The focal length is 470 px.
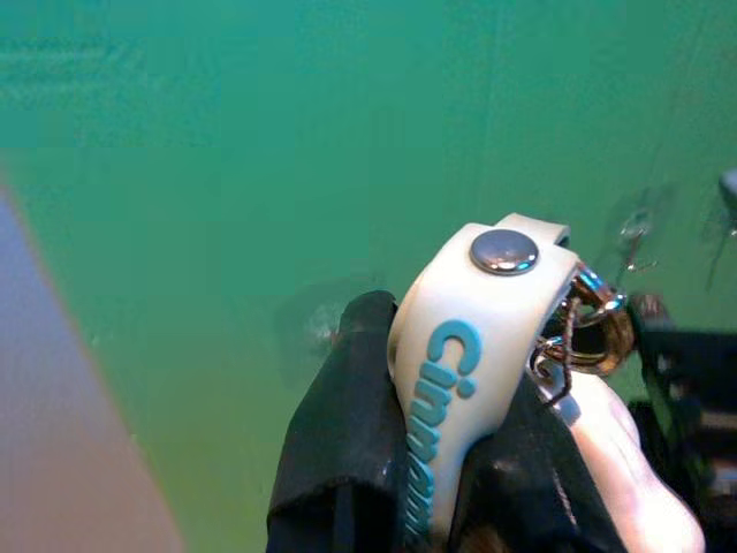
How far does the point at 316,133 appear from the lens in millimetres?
173

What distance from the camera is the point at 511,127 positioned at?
0.20 metres

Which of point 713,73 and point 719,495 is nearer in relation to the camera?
point 719,495

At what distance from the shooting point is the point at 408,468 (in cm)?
6.1

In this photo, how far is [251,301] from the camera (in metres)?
0.20

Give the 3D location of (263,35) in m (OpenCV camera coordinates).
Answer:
(-0.035, -0.077, 0.149)

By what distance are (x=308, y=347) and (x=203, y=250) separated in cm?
7.3

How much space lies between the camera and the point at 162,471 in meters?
0.24

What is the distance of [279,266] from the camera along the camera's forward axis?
0.20 metres

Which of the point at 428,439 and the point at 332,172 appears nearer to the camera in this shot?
the point at 428,439

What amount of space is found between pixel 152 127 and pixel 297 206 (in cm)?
5.8

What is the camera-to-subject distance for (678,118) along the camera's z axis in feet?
0.80

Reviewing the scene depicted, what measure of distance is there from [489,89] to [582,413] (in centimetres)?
14.4

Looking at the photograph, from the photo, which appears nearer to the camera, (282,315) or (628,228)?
(282,315)

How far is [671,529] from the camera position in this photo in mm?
87

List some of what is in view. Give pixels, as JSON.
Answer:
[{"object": "metal ring", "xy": [599, 328]}]

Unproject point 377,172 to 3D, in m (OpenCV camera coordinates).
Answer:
(0.002, -0.042, 0.191)

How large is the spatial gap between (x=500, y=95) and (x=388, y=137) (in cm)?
5.2
